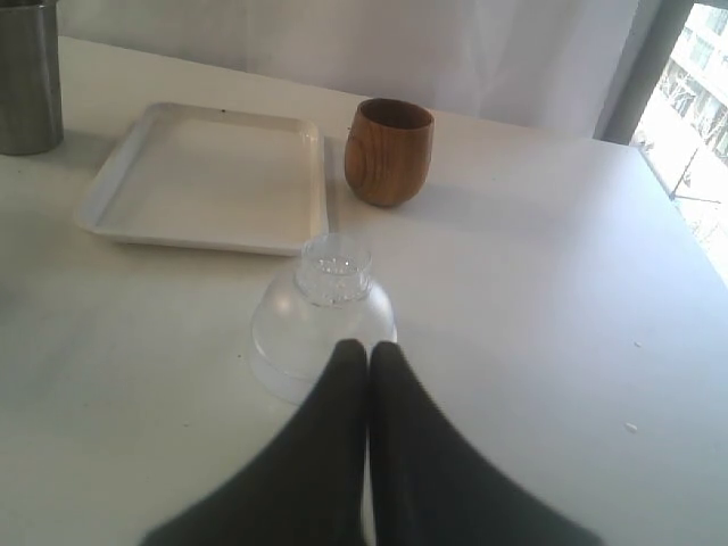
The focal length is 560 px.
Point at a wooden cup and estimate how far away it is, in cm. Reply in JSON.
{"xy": [390, 150], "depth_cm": 46.3}
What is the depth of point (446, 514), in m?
0.06
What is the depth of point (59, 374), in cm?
30.6
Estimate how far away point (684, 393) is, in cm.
36.4
